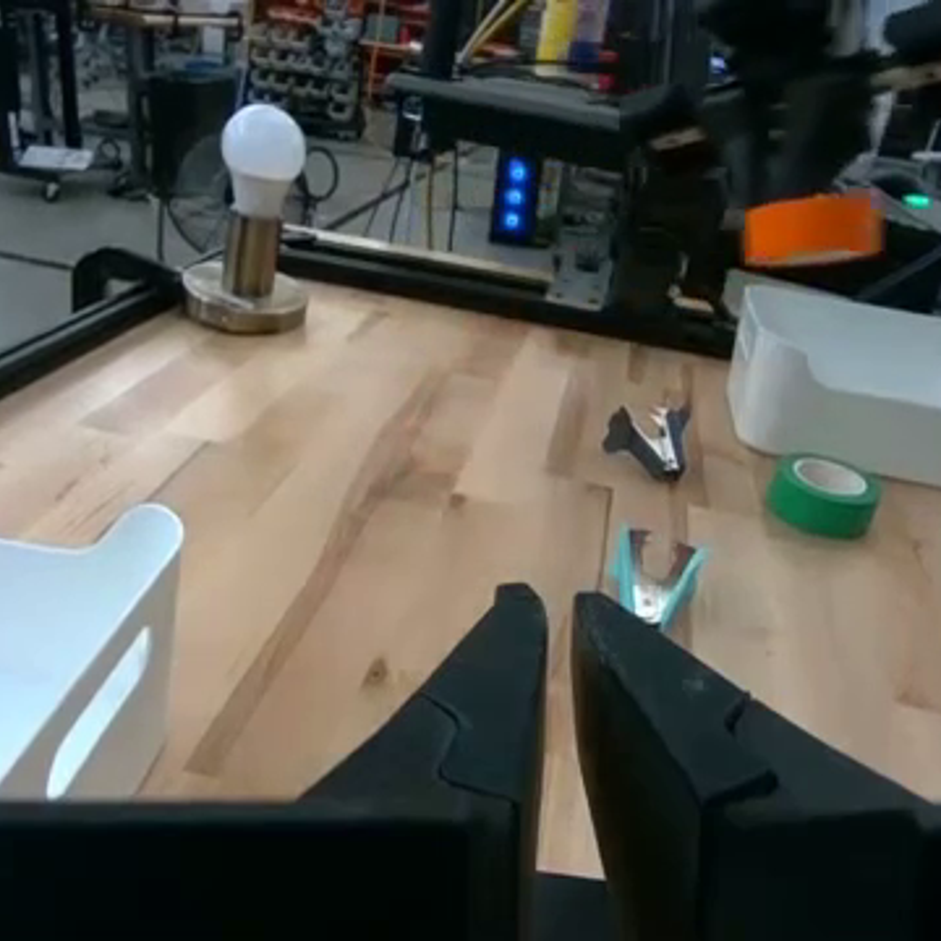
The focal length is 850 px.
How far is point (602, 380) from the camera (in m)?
0.637
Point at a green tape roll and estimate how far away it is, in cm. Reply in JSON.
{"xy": [824, 495], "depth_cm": 49.0}
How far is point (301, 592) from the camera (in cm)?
39.1
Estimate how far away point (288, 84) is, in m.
3.341
